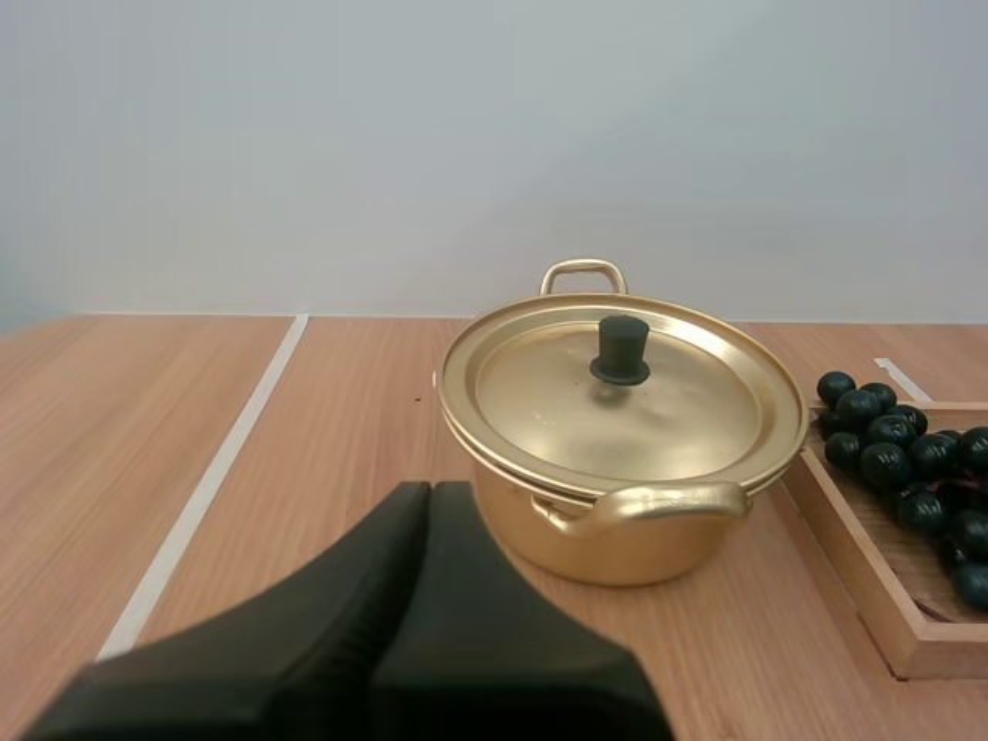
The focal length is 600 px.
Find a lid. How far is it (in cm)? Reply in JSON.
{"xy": [542, 395], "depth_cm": 27.5}
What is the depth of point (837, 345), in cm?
47.3
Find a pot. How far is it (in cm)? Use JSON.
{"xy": [618, 494], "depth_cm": 20.2}
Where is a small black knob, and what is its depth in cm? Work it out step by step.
Location: (621, 351)
Edges: (619, 315), (619, 385)
Size in the image = 385 − 315 = 70 px
Actual size ≈ 3.3 cm
Distance = focal length × actual size ÷ size in the image = 600 × 3.3 ÷ 70 = 28.3 cm
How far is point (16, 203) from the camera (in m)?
0.446
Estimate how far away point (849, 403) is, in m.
0.324
